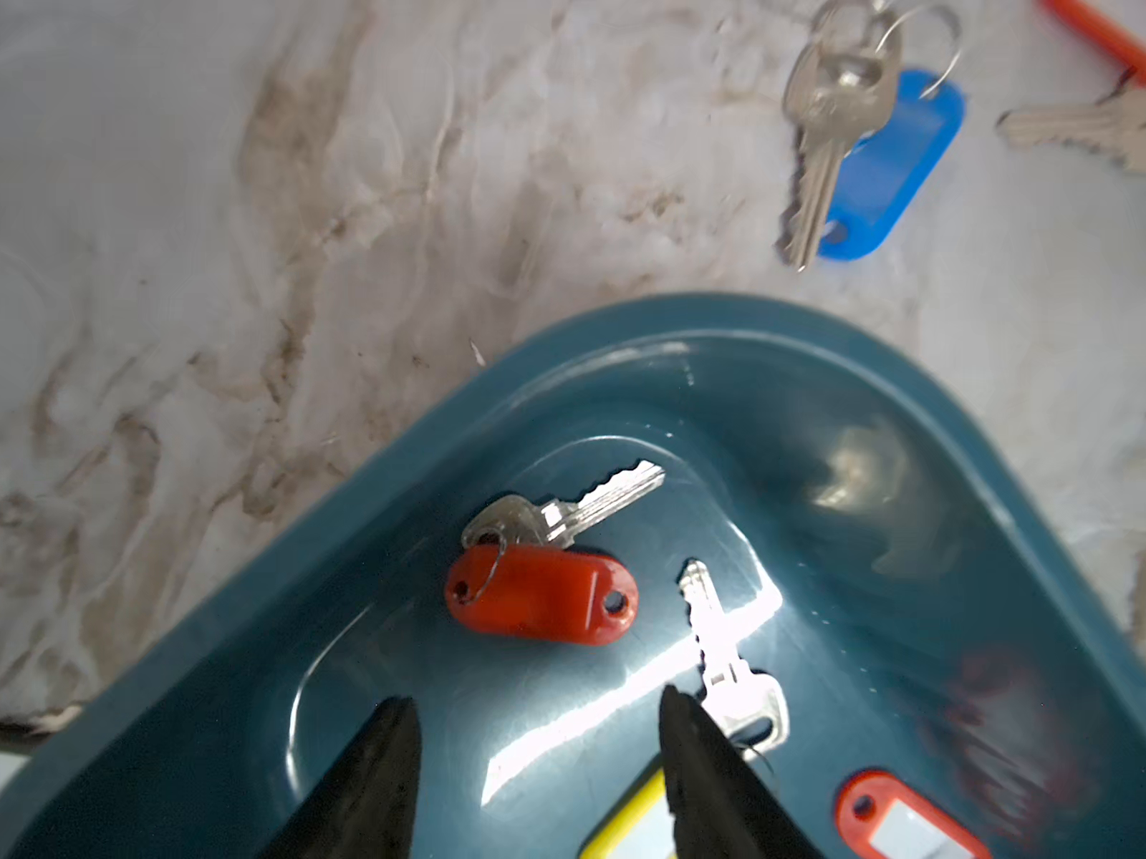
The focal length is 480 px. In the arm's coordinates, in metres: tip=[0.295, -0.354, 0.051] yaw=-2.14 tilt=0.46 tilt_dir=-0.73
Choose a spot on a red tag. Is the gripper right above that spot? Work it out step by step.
Red tag: pixel (557, 595)
Spot straight below the gripper: (534, 659)
Offset right in the image ~ 0.005 m
Offset up in the image ~ 0.018 m
Image right, in the arm's axes = (cos(yaw), sin(yaw)) = (cos(-2.14), sin(-2.14)) = (-0.539, -0.842)
Image up, in the arm's axes = (-sin(yaw), cos(yaw)) = (0.842, -0.539)
Move = offset right * image right + offset up * image up = 0.005 * (-0.539, -0.842) + 0.018 * (0.842, -0.539) = (0.012, -0.014) m
Target = tip + move = (0.295, -0.354) + (0.012, -0.014) = (0.307, -0.368) m
Distance to move = sqrt(0.012**2 + (-0.014)**2) = 0.018 m
Lined up (within 0.02 m)? 0.018 < 0.02, so yes
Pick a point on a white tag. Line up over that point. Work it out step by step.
White tag: pixel (901, 827)
Spot straight below the gripper: (534, 659)
Offset right in the image ~ 0.097 m
Offset up in the image ~ -0.044 m
Image right, in the arm's axes = (cos(yaw), sin(yaw)) = (cos(-2.14), sin(-2.14)) = (-0.539, -0.842)
Image up, in the arm's axes = (-sin(yaw), cos(yaw)) = (0.842, -0.539)
Move = offset right * image right + offset up * image up = 0.097 * (-0.539, -0.842) + (-0.044) * (0.842, -0.539) = (-0.089, -0.058) m
Target = tip + move = (0.295, -0.354) + (-0.089, -0.058) = (0.206, -0.412) m
Distance to move = sqrt((-0.089)**2 + (-0.058)**2) = 0.106 m
Lined up to begin with (within 0.02 m)? 0.106 >= 0.02, so no
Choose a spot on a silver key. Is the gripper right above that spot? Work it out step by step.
Silver key: pixel (514, 520)
Spot straight below the gripper: (534, 659)
Offset right in the image ~ -0.004 m
Offset up in the image ~ 0.033 m
Image right, in the arm's axes = (cos(yaw), sin(yaw)) = (cos(-2.14), sin(-2.14)) = (-0.539, -0.842)
Image up, in the arm's axes = (-sin(yaw), cos(yaw)) = (0.842, -0.539)
Move = offset right * image right + offset up * image up = -0.004 * (-0.539, -0.842) + 0.033 * (0.842, -0.539) = (0.030, -0.014) m
Target = tip + move = (0.295, -0.354) + (0.030, -0.014) = (0.325, -0.368) m
Distance to move = sqrt(0.030**2 + (-0.014)**2) = 0.033 m
Lined up (within 0.02 m)? 0.033 >= 0.02, so no
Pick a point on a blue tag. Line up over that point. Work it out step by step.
Blue tag: pixel (891, 162)
Spot straight below the gripper: (534, 659)
Offset right in the image ~ 0.087 m
Offset up in the image ~ 0.115 m
Image right, in the arm's axes = (cos(yaw), sin(yaw)) = (cos(-2.14), sin(-2.14)) = (-0.539, -0.842)
Image up, in the arm's axes = (-sin(yaw), cos(yaw)) = (0.842, -0.539)
Move = offset right * image right + offset up * image up = 0.087 * (-0.539, -0.842) + 0.115 * (0.842, -0.539) = (0.050, -0.135) m
Target = tip + move = (0.295, -0.354) + (0.050, -0.135) = (0.345, -0.489) m
Distance to move = sqrt(0.050**2 + (-0.135)**2) = 0.144 m
Lined up to begin with (within 0.02 m)? 0.144 >= 0.02, so no
